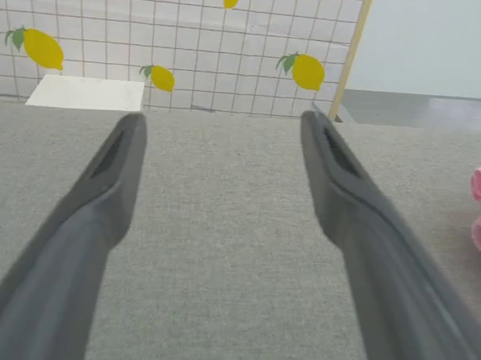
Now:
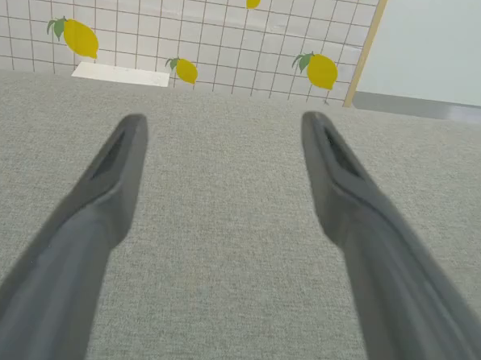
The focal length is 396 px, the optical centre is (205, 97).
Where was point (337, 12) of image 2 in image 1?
[322, 8]
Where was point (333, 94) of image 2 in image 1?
[321, 95]
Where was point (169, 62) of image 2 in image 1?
[142, 70]
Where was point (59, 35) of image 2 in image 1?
[19, 46]
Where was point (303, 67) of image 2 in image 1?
[287, 68]
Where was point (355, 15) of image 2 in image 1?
[341, 11]
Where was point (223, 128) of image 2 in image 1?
[202, 168]
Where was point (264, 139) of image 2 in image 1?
[252, 180]
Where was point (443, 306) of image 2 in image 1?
on the gripper
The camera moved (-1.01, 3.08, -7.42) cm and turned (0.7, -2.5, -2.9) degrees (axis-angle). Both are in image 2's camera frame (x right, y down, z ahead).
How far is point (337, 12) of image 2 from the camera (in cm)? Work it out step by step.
In image 1: (322, 8)
Lens distortion: small
Corrected for the turn = (322, 8) rotated by (-0.7, 2.5, 2.9) degrees = (345, 18)
Shift in x = 345 - 337 = 8 px, too small to triangulate
Depth by eye ≈ 91.2 cm
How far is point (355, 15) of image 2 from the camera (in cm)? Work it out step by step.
In image 1: (341, 11)
Lens distortion: small
Corrected for the turn = (341, 11) rotated by (-0.7, 2.5, 2.9) degrees = (364, 22)
Shift in x = 364 - 355 = 9 px, too small to triangulate
Depth by eye ≈ 91.4 cm
